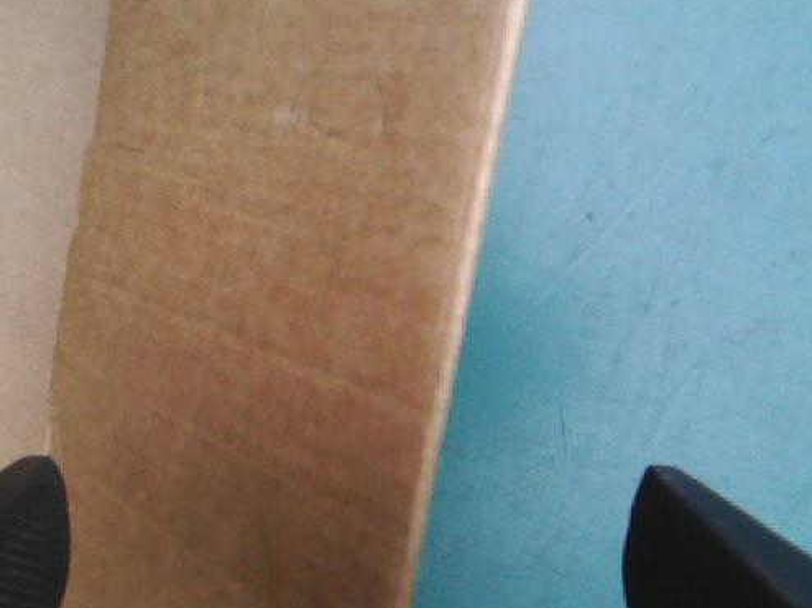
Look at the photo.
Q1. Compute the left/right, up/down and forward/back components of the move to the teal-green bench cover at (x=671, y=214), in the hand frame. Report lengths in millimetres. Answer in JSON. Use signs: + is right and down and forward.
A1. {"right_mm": 83, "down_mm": -21, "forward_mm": 100}

